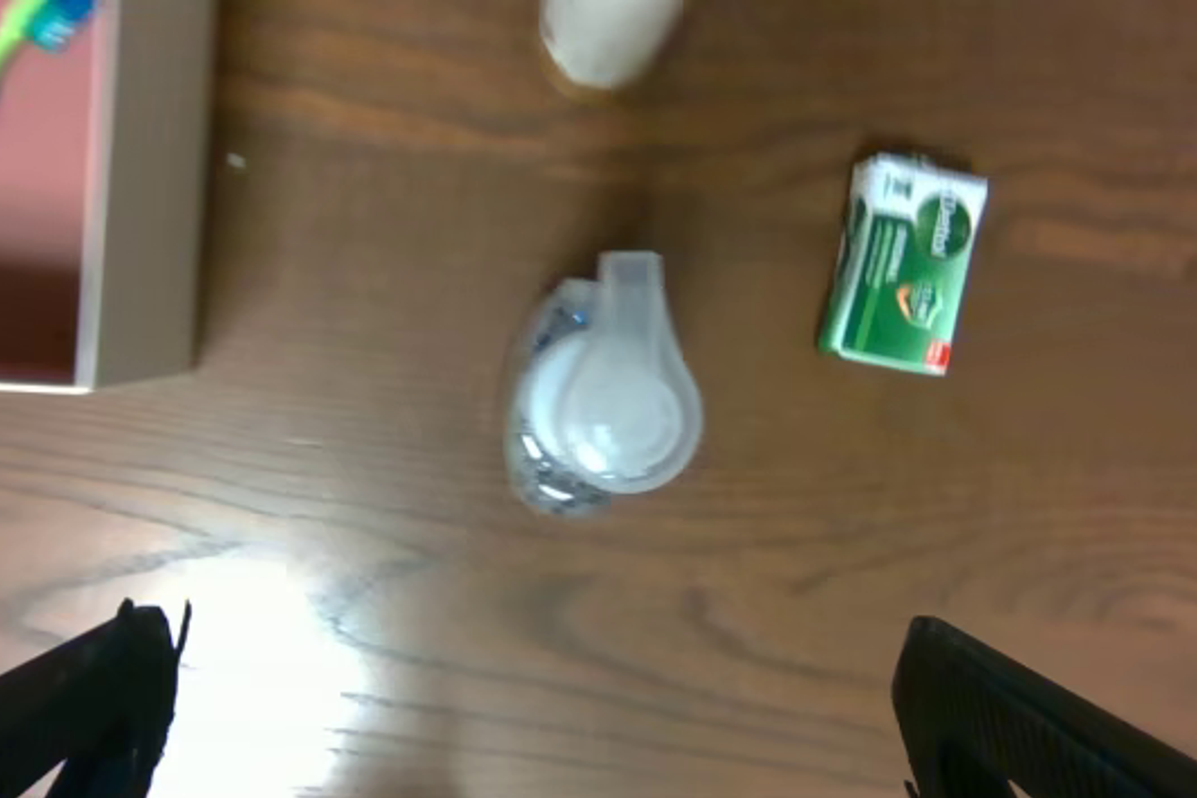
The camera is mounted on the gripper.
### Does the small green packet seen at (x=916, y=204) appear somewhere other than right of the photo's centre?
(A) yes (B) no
B

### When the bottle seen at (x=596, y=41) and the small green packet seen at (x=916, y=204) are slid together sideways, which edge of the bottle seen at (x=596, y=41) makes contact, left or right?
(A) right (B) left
A

